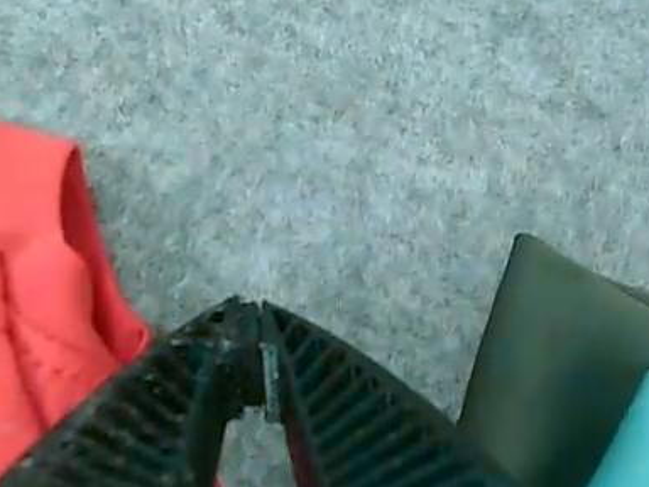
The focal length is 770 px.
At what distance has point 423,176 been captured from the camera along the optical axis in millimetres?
193

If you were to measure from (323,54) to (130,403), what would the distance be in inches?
4.45

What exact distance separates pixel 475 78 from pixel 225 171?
0.243ft

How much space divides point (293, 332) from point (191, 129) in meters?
0.070

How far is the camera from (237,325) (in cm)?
12.7

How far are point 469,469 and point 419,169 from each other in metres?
0.109

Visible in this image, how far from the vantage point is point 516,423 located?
0.565 feet

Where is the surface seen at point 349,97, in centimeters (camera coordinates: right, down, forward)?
(0.6, -3.7, 19.1)

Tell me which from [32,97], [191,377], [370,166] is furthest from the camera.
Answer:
[370,166]

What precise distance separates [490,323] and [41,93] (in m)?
0.116

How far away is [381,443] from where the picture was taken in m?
0.100

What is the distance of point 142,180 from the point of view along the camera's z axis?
17.1 cm

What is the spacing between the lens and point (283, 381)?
11.8 cm

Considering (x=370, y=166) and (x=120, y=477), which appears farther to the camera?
(x=370, y=166)

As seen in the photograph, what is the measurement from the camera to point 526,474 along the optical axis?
16.8 cm

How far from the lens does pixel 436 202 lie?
0.193 metres

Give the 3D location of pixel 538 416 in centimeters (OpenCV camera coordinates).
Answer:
(4.7, 3.8, 17.2)

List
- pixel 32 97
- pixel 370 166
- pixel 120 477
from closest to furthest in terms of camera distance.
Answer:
pixel 120 477
pixel 32 97
pixel 370 166

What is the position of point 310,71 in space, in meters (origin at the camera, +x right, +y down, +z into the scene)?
(-0.004, -0.043, 0.189)

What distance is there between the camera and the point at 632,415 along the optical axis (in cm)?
16.5

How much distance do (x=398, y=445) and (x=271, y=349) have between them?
0.031 metres

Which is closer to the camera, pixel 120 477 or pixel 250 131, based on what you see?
pixel 120 477

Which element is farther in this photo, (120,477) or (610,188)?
(610,188)
